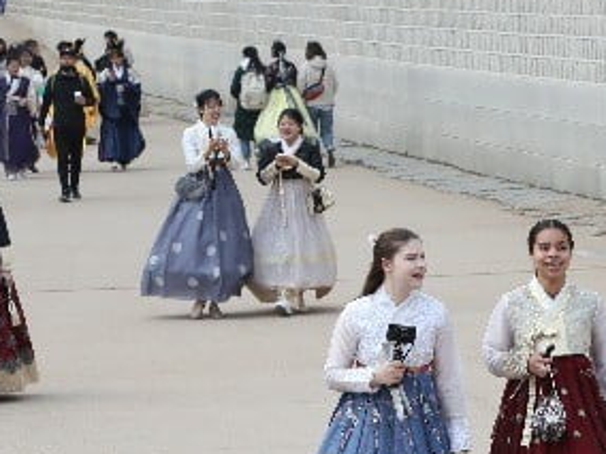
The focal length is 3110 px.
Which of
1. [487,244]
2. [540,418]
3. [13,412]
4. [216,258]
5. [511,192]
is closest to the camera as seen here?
[540,418]

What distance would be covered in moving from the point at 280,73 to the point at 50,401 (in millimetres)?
16242

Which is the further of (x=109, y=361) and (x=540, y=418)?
(x=109, y=361)

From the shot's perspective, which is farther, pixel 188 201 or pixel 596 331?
pixel 188 201

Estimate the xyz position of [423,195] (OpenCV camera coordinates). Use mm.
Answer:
(1252, -333, 32290)

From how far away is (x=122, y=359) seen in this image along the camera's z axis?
19.7 meters

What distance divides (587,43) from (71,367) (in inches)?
502

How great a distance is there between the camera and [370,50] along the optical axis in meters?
40.2

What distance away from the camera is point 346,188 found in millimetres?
33574

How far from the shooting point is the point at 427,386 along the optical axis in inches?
401

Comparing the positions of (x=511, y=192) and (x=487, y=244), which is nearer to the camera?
(x=487, y=244)

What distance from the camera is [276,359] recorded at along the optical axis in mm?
19363

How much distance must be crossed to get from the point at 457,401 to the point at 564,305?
485 mm

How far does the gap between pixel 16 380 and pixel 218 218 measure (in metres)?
4.69

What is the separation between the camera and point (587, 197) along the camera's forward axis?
100 ft

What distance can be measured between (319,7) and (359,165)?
20.6 ft

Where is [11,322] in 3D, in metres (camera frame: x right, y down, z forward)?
(-1.66, 0.55, 17.86)

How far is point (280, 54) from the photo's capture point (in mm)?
33486

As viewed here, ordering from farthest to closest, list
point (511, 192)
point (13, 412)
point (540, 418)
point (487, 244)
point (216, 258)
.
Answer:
point (511, 192) > point (487, 244) > point (216, 258) > point (13, 412) > point (540, 418)

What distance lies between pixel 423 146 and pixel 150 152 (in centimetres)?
579

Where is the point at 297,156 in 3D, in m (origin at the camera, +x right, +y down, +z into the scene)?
(-0.04, -0.50, 22.05)

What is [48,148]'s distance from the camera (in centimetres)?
3810

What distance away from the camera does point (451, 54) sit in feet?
119
